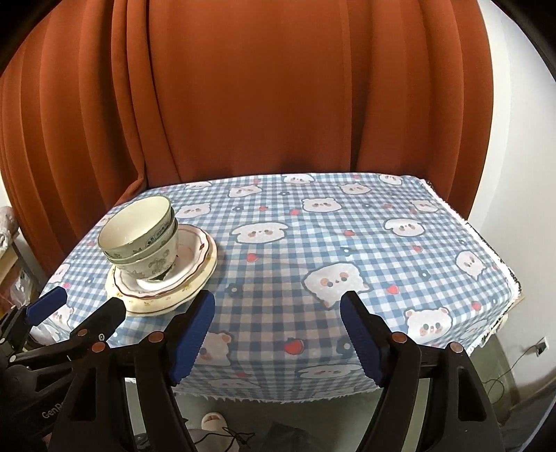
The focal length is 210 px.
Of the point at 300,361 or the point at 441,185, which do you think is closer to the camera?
the point at 300,361

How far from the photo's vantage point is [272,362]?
0.745 ft

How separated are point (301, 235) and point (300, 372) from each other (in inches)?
10.09

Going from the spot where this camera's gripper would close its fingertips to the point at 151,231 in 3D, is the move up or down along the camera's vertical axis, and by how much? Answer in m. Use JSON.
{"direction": "up", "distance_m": 0.046}

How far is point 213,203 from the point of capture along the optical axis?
55.5cm

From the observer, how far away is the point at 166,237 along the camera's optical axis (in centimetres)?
25.0

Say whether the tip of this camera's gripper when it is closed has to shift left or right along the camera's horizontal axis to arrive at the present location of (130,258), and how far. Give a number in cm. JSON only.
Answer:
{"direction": "left", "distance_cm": 18.0}

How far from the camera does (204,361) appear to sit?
9.11 inches

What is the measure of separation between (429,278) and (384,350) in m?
0.332

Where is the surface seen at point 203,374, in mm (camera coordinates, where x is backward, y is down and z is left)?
(-268, 209, 113)

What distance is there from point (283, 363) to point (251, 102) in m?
0.639

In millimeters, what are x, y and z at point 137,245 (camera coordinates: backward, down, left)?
(-217, 8, 167)

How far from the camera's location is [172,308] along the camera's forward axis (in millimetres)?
242

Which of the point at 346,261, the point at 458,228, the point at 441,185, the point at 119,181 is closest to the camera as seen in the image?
the point at 346,261

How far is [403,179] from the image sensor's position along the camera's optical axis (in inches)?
25.70

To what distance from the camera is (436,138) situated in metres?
0.551

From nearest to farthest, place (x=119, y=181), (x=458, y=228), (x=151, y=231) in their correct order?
1. (x=151, y=231)
2. (x=458, y=228)
3. (x=119, y=181)

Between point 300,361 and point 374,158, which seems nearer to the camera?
point 300,361

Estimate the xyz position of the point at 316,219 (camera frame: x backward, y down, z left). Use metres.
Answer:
(-0.470, -0.042, -0.089)

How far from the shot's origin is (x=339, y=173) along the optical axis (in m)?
0.676

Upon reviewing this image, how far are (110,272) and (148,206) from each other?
5.44 inches

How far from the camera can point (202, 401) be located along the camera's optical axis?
2.326ft

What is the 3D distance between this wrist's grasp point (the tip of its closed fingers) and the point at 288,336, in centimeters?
14.9

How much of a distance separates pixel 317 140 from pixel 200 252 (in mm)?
517

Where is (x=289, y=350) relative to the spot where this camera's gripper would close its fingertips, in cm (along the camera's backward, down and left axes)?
(-10.6, 9.8, -1.5)

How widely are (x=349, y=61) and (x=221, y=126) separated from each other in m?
0.441
